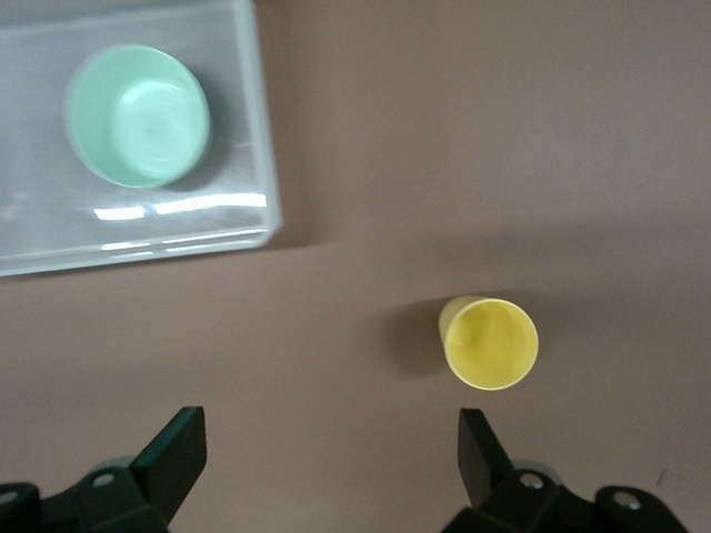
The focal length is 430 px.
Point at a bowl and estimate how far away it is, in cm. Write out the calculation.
Pixel: (137, 114)
Edges: (136, 44), (136, 188)
Size in pixels = 188 - 44 = 144 px
Actual size ≈ 12.6 cm
Depth = focal length · actual size / size in pixels = 430 · 12.6 / 144 = 37.6 cm
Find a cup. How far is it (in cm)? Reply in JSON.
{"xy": [490, 342], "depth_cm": 39.8}
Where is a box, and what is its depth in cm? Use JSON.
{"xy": [258, 167], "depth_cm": 41.1}
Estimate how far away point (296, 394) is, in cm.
43.5
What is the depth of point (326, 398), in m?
0.436
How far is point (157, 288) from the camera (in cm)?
42.4
